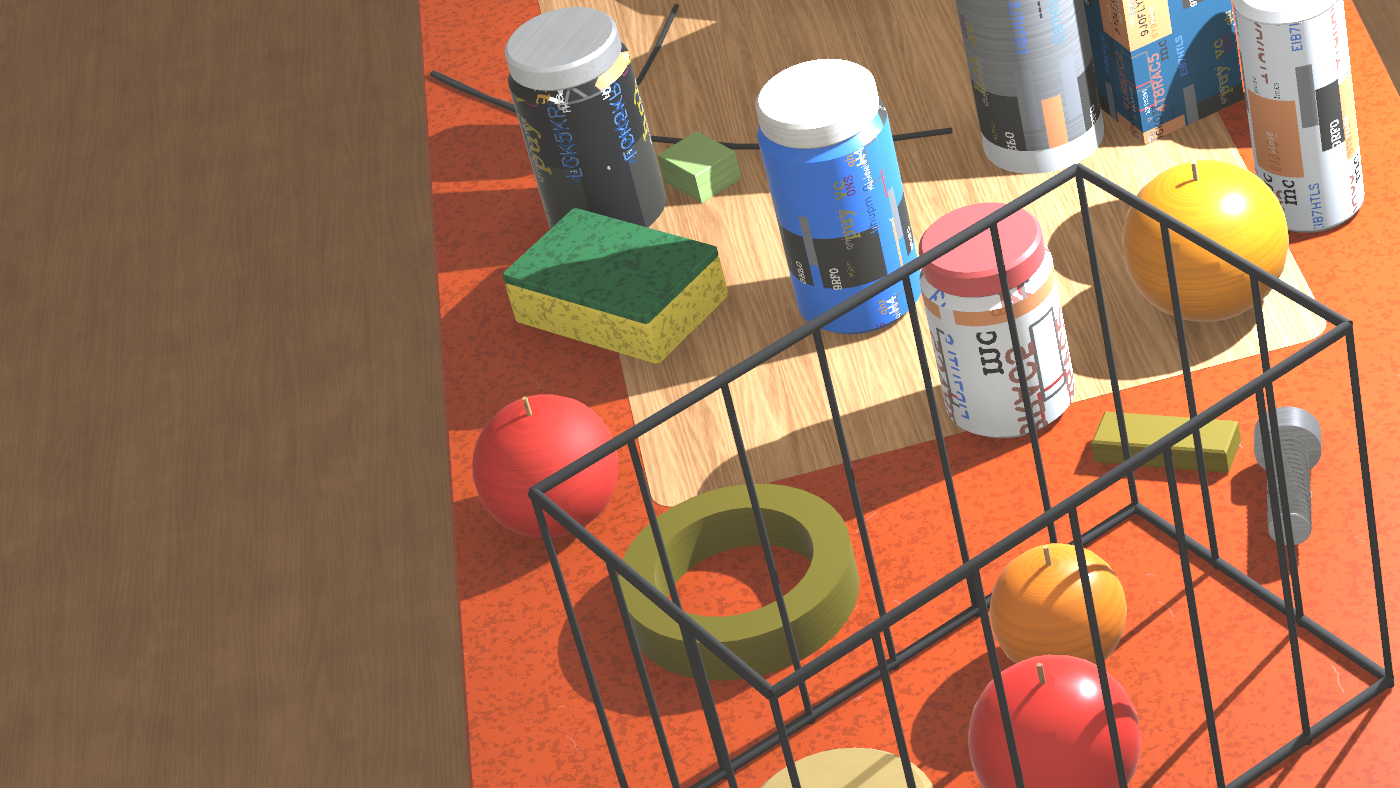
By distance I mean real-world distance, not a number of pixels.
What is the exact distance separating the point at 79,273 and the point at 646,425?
217.0 centimetres

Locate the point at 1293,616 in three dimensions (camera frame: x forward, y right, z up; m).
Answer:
(1.427, 0.246, -0.092)

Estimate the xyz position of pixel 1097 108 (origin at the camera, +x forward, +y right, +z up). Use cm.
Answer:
(184.1, 21.3, 15.3)

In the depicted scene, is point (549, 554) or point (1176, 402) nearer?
point (549, 554)

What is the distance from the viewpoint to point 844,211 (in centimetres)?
171.0

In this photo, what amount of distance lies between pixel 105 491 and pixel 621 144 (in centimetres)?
146.8

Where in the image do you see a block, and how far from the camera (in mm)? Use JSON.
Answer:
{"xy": [699, 166], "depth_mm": 1880}

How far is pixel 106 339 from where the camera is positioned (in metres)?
3.39

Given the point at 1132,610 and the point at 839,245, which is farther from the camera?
the point at 839,245

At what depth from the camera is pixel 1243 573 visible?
1.56 metres

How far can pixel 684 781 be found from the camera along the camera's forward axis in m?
1.53

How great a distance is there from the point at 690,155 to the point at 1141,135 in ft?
0.81

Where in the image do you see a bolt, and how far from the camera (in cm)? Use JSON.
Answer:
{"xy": [1297, 466], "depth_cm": 157.9}

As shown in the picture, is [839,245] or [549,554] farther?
[839,245]

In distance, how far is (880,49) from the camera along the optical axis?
1.97 m

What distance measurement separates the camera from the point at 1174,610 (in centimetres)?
155.4

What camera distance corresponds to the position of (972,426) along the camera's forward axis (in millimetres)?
1669

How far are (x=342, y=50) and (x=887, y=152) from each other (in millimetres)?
2089

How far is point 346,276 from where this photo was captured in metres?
3.39
